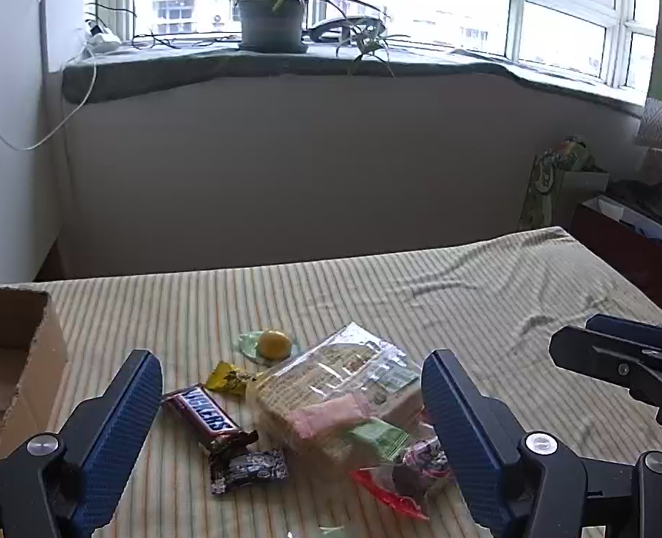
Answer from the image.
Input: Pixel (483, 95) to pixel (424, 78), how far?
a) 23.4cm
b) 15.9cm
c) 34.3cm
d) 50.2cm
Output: b) 15.9cm
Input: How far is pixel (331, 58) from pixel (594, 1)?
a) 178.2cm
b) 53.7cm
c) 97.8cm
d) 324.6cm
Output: a) 178.2cm
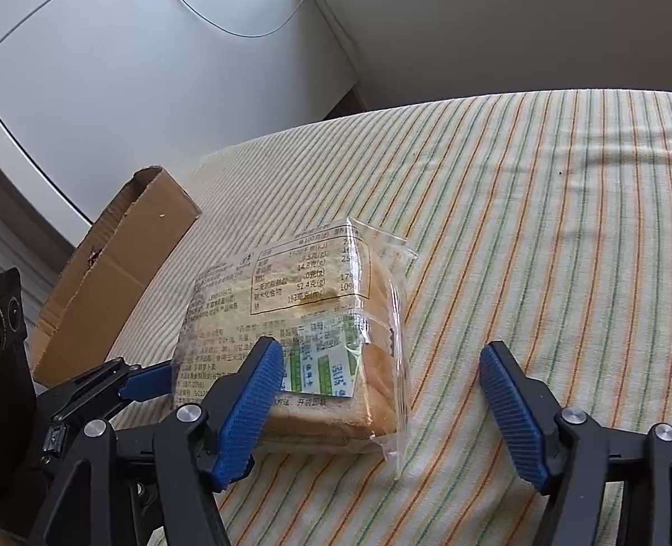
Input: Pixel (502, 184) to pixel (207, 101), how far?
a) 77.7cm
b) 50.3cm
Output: b) 50.3cm
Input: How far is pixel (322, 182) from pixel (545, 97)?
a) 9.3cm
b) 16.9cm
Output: b) 16.9cm
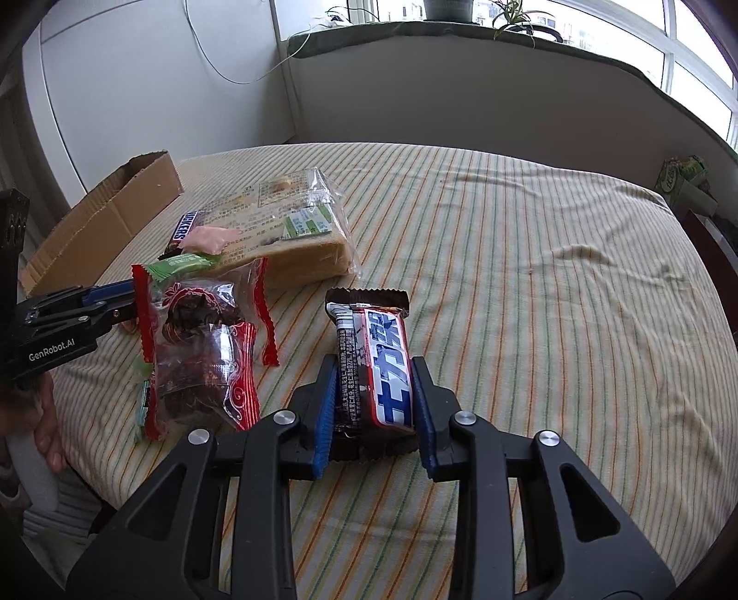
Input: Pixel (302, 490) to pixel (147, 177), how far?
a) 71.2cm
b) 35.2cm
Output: b) 35.2cm
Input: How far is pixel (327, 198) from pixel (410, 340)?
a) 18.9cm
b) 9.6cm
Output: b) 9.6cm
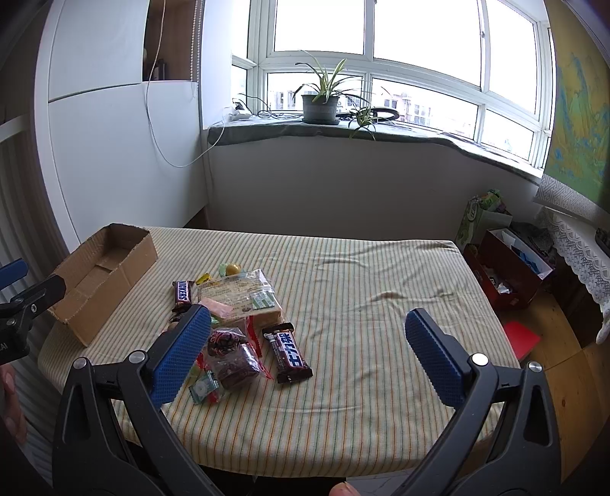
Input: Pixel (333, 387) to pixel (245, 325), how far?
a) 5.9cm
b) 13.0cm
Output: b) 13.0cm
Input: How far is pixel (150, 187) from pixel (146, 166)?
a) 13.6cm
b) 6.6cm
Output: b) 6.6cm
